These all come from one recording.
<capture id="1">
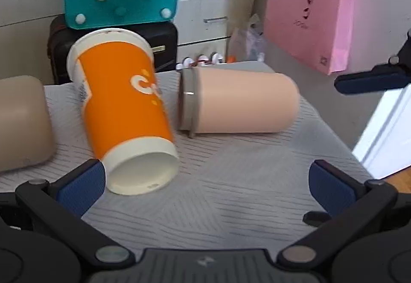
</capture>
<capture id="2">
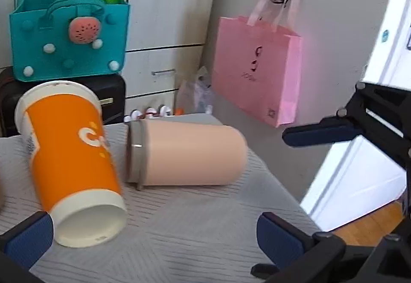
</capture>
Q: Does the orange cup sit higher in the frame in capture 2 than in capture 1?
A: no
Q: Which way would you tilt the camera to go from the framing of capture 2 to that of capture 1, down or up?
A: down
